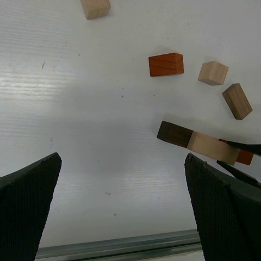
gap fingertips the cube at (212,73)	25 cm
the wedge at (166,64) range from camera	31 cm
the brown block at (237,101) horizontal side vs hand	right
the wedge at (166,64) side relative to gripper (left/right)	right
